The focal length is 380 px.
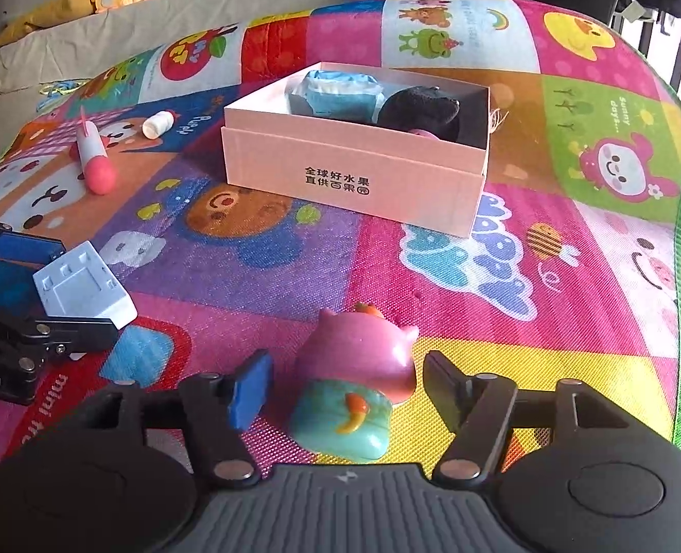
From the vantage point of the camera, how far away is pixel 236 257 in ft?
0.79

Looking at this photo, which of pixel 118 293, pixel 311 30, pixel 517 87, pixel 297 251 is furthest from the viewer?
pixel 311 30

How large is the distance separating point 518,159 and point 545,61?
0.16 metres

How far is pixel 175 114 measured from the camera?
1.531ft

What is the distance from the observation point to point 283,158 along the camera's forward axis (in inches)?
10.71

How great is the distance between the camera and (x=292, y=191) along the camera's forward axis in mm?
290

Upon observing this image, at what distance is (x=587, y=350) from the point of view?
0.620 ft

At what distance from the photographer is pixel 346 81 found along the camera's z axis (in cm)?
31.0

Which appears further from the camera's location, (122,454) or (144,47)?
(144,47)

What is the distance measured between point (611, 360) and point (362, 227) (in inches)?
7.46

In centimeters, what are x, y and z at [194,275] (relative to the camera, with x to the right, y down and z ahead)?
(-8.9, 0.0, 22.5)

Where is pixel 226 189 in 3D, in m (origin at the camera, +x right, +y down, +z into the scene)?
(-0.095, -0.072, 0.303)

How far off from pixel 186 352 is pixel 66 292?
0.08m

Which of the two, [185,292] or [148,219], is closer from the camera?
[185,292]

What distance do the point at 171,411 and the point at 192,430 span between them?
19 millimetres

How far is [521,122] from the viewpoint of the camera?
0.39 m

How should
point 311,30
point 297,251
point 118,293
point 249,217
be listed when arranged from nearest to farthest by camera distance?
point 118,293, point 297,251, point 249,217, point 311,30

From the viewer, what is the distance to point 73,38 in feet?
3.62

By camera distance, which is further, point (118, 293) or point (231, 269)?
point (231, 269)

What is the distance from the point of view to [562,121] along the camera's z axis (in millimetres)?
374

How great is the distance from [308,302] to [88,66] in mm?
1629

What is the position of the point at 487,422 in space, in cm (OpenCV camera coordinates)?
(3.0, 3.0, 7.1)

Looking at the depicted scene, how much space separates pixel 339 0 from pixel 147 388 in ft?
3.68
